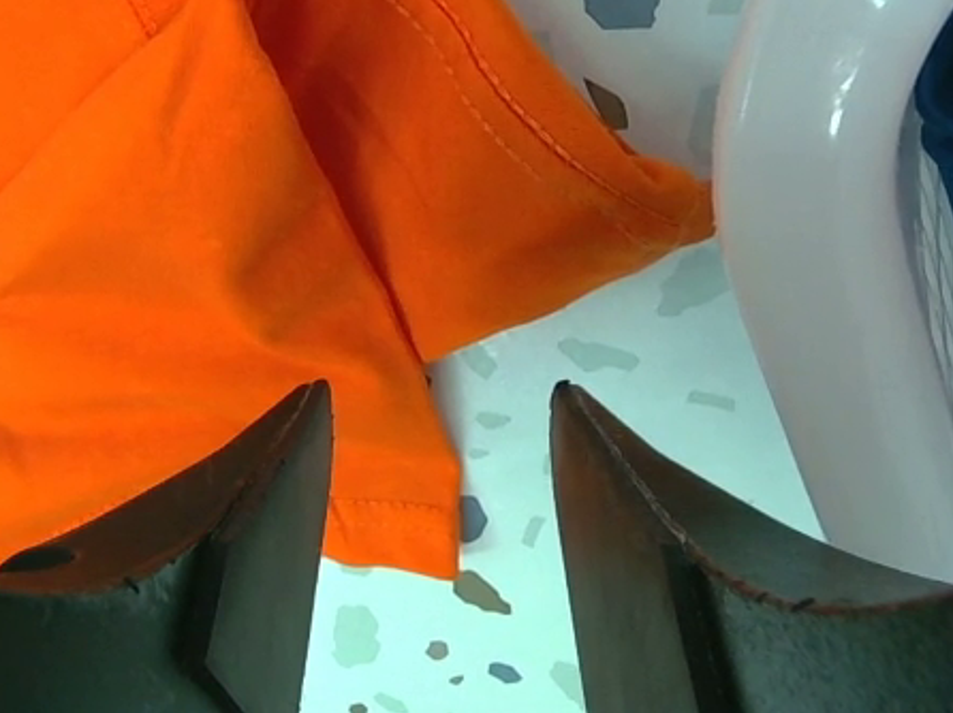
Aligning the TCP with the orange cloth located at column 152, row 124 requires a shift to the left.
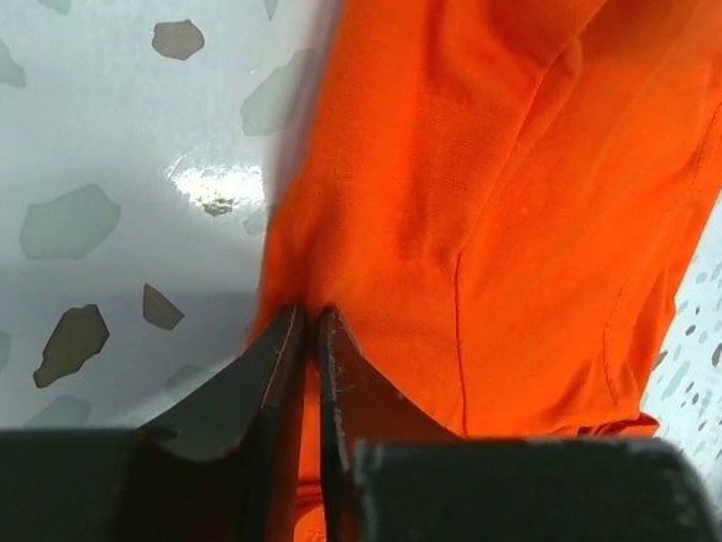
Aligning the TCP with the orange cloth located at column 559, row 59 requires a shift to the right.
